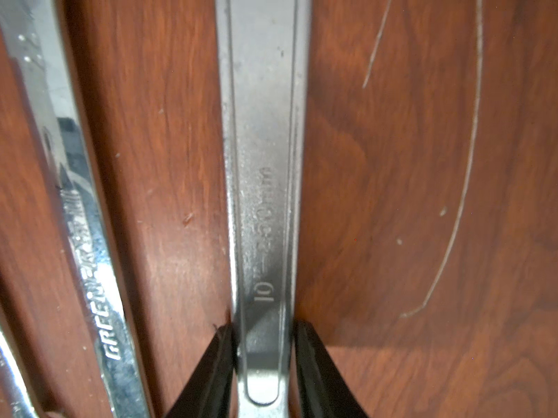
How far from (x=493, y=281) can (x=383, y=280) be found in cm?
4.1

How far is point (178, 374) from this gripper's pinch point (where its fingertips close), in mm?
47

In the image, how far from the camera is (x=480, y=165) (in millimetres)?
78

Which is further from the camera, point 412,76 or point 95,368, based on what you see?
point 95,368

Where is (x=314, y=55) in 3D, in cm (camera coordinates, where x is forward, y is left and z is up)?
(6.9, -1.0, 4.2)

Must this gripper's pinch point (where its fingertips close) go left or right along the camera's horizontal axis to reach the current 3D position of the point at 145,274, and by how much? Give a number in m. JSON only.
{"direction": "left", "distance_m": 0.048}

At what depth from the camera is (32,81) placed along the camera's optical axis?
6.5 cm

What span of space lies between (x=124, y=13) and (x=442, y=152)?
0.340ft

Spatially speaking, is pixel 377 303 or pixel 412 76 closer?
pixel 412 76

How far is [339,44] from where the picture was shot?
2.67 inches

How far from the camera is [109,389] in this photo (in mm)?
99

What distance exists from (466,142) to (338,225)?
46 mm

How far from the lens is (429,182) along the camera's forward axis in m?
0.08

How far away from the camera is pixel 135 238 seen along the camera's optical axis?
3.34 inches

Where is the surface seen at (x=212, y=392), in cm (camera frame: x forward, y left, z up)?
(6.3, 1.8, -4.6)

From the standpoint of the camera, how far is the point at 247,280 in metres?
0.08

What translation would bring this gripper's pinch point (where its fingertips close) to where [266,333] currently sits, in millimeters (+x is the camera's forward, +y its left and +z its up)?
(-12, 1, 8)

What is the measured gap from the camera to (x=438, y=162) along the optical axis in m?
0.08

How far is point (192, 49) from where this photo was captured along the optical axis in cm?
6.8

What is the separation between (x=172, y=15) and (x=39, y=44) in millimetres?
37

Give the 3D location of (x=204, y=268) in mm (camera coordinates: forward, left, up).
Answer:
(88, 29, -21)

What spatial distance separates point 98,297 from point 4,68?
0.249 feet

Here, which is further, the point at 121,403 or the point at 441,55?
the point at 121,403

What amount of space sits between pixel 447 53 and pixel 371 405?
13.1cm

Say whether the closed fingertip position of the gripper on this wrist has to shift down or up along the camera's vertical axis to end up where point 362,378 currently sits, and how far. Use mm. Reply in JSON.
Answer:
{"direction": "down", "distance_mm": 19}
